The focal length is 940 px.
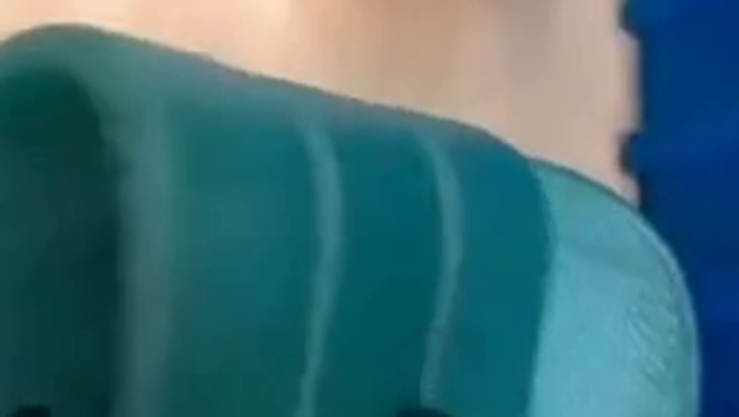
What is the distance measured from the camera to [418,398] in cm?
10.8

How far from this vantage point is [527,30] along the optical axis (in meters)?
0.19

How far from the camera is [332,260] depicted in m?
0.10

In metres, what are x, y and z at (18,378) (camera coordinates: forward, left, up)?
(0.106, 0.042, -0.020)

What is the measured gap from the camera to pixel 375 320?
0.10 m

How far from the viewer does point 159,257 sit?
0.291 feet

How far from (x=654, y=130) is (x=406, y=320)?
0.11 metres

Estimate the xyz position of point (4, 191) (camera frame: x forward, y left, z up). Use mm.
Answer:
(108, 44, 2)

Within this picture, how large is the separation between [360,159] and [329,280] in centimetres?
1.4

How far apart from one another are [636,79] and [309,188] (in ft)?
0.42

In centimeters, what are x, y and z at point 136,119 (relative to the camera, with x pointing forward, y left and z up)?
(8.9, 2.2, 0.9)

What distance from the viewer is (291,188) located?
0.10 meters

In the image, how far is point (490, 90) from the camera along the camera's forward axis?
18.4 centimetres

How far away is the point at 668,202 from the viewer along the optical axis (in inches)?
7.78

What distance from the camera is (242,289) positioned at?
0.09 m

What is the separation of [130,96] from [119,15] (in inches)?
2.15
